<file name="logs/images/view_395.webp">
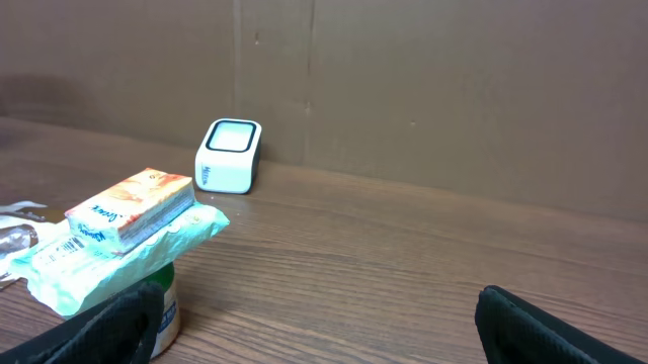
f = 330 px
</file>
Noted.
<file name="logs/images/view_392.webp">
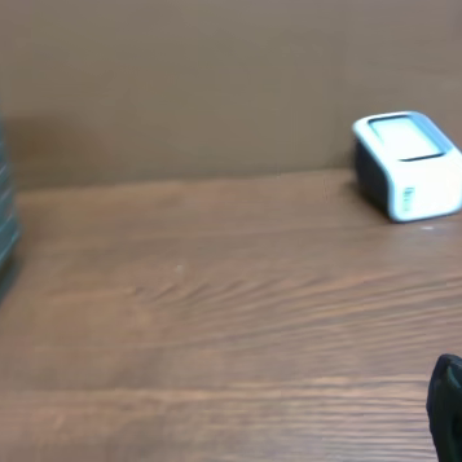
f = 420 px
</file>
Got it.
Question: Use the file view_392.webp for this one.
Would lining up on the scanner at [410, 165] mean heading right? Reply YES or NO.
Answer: YES.

